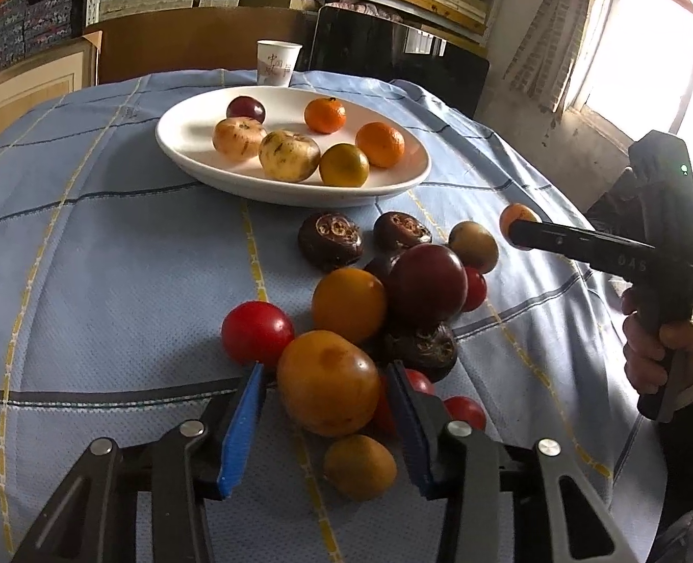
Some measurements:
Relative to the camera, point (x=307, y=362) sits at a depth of 4.2 inches.
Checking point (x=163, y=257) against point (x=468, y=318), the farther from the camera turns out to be point (x=468, y=318).
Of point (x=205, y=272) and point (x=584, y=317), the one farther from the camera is point (x=584, y=317).
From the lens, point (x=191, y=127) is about 10.0 inches away.
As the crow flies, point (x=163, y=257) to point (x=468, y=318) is 7.9 inches.
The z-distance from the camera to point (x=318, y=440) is 4.9 inches.
